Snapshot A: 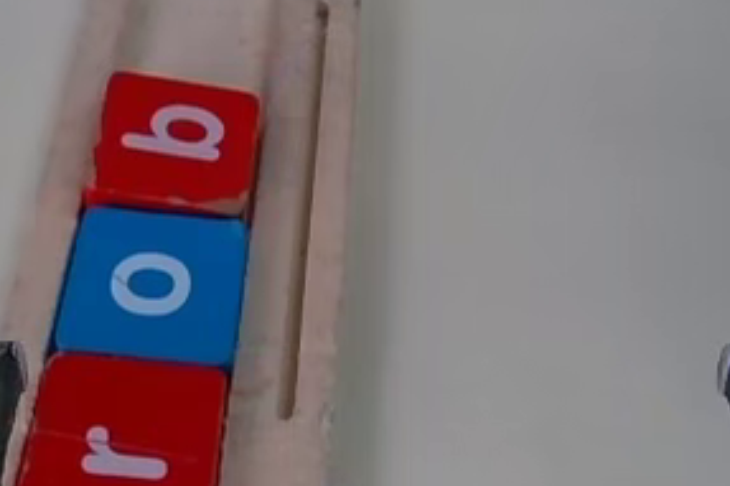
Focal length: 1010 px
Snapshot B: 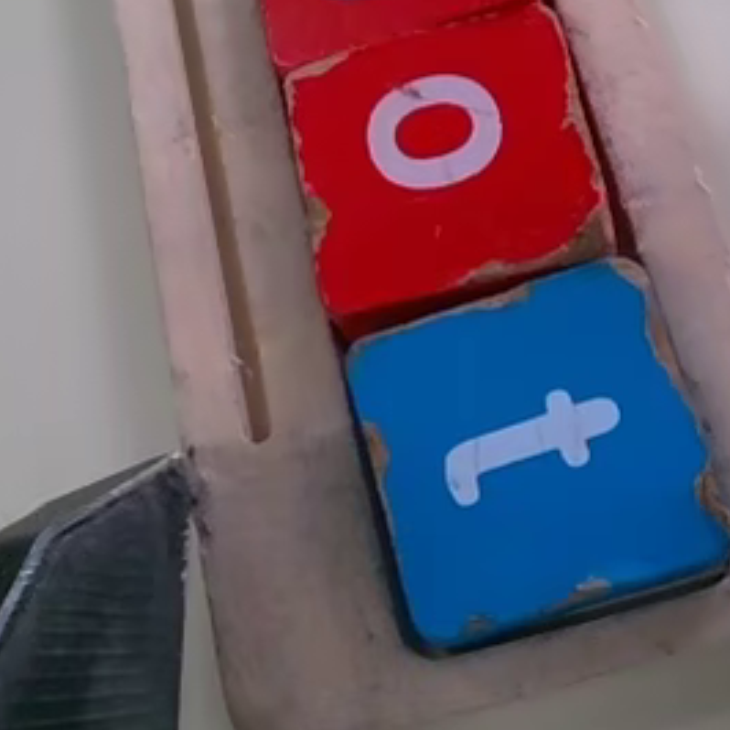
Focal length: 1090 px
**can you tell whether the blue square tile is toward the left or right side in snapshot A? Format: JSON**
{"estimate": "left"}

